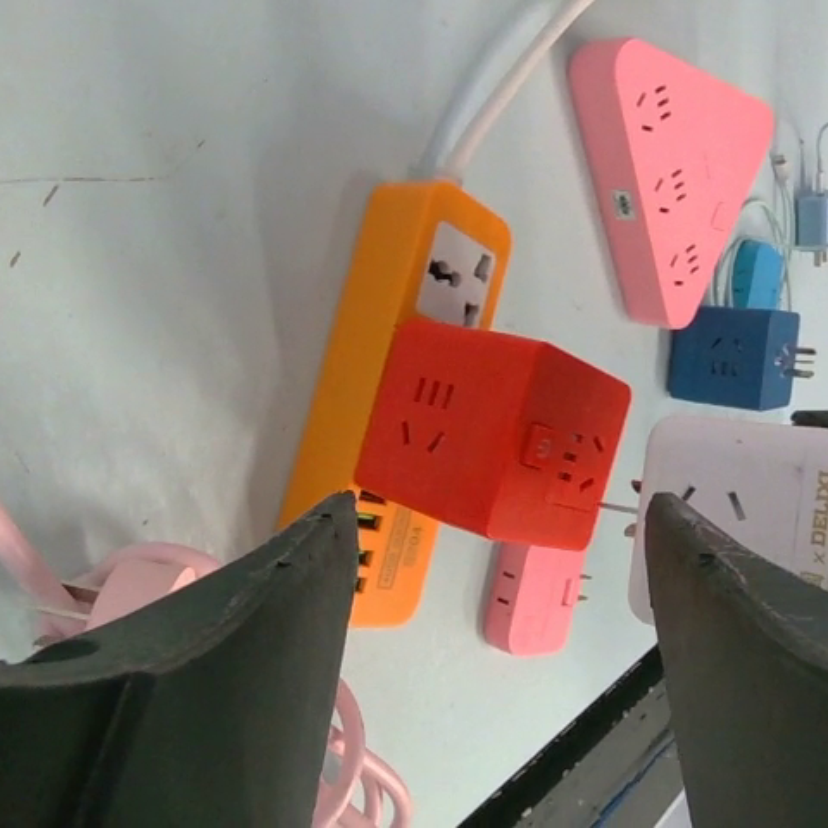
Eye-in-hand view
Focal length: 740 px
Input: Suppose a radar at the camera lens pinged once. Would the echo off the red cube adapter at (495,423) arrive after the echo off the pink power strip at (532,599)?
[1] yes
[2] no
Output: 2
Input: Relative to the red cube adapter, does the pink power strip belong to the background or the foreground of the shot?
[1] the foreground
[2] the background
Output: 2
Input: If a level laser beam moves upward across the image from its bottom, which of the red cube adapter or the pink power strip does it cross first?
[1] the pink power strip
[2] the red cube adapter
Output: 1
